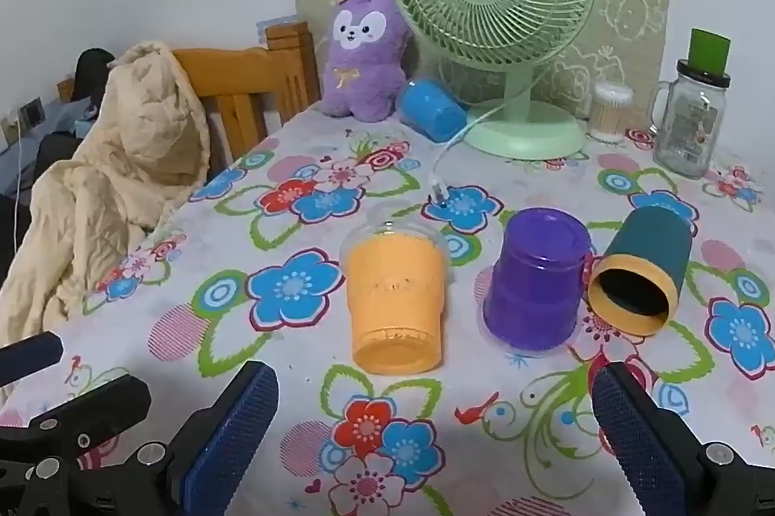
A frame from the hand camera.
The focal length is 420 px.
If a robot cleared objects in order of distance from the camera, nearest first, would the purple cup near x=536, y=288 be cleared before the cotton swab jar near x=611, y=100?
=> yes
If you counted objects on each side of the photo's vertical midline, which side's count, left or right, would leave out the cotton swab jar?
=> left
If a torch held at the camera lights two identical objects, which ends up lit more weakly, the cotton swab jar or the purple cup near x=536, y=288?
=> the cotton swab jar
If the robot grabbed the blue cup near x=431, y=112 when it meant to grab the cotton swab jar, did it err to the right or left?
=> left
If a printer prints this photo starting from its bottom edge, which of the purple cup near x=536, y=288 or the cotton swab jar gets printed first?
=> the purple cup
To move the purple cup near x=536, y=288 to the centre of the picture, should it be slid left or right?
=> left
